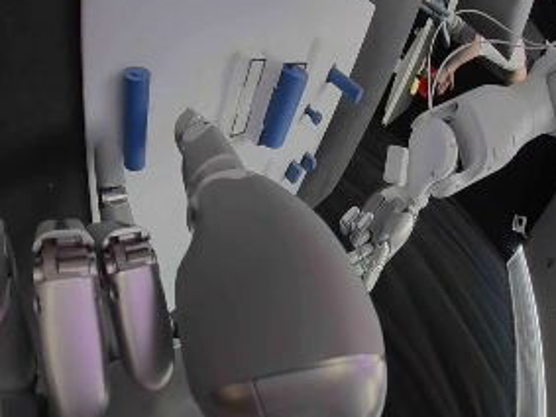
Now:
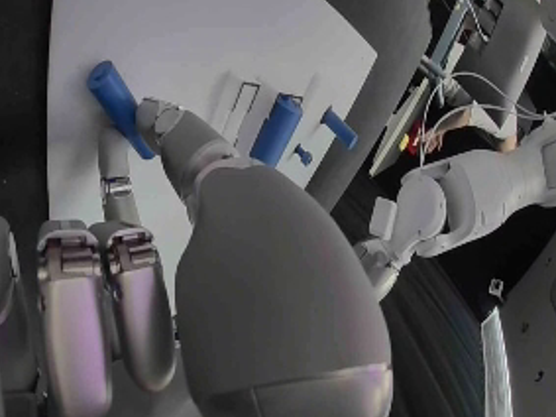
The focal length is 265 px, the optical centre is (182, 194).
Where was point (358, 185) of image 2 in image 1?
[371, 136]
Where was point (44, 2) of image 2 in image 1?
[72, 25]
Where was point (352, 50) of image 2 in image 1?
[349, 7]
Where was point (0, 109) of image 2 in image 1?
[43, 124]
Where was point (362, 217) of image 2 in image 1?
[377, 166]
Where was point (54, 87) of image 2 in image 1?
[88, 97]
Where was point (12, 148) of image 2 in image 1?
[56, 156]
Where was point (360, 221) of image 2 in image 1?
[375, 170]
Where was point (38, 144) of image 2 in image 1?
[78, 149]
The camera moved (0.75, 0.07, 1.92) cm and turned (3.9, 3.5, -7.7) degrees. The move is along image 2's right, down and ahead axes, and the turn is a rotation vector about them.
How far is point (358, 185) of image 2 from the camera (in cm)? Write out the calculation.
In image 1: (371, 136)
Lens distortion: too large to triangulate
Depth by eye ≈ 160.5 cm
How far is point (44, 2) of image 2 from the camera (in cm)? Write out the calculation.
In image 1: (72, 25)
Lens distortion: too large to triangulate
Depth by eye ≈ 8.9 cm
